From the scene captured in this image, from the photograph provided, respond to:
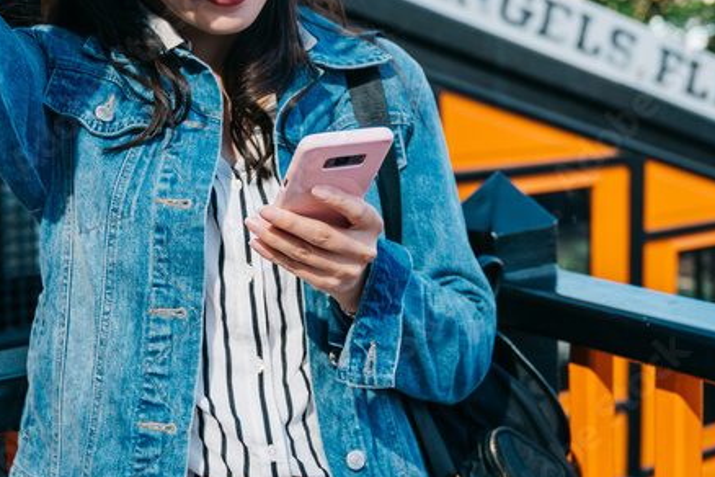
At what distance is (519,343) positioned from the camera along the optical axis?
1.83 meters

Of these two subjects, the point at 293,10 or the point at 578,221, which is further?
the point at 578,221

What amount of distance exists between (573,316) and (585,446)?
0.22 m

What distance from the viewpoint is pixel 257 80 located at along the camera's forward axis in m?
1.45

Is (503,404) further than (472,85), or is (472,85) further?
(472,85)

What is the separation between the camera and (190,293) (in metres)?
1.34

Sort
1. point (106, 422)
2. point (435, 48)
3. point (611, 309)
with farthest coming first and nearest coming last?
1. point (435, 48)
2. point (611, 309)
3. point (106, 422)

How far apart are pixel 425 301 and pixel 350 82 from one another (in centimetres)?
31

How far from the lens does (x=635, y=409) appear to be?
21.0ft

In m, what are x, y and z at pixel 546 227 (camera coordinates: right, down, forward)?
(0.30, -0.02, 1.77)

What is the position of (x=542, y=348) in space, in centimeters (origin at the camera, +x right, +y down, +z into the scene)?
(30, 18, 185)

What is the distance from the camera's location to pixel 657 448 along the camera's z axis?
160 centimetres

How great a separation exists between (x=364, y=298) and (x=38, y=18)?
0.58 m

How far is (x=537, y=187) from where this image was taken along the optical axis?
19.6ft

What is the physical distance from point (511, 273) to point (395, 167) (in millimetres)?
410

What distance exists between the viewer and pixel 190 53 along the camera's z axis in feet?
4.70

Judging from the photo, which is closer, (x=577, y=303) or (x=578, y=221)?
(x=577, y=303)

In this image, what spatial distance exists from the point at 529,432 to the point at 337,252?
480 mm

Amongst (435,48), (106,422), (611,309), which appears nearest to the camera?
(106,422)

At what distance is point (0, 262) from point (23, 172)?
13.3 feet

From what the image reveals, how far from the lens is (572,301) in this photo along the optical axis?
167 centimetres

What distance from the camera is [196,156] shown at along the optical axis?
1368mm

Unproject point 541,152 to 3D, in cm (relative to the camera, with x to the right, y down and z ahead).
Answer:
(98, -46, 595)
